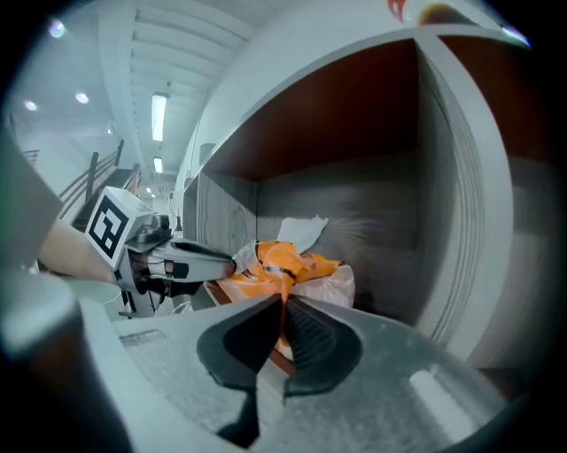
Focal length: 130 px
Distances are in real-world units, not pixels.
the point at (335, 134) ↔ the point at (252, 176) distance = 19.3 centimetres
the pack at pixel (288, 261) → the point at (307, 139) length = 12.8 centimetres
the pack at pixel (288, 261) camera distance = 11.6 centimetres
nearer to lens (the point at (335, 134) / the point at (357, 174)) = The point at (335, 134)
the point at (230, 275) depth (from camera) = 16.6 centimetres
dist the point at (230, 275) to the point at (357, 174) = 21.4 centimetres
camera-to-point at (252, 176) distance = 26.5 centimetres
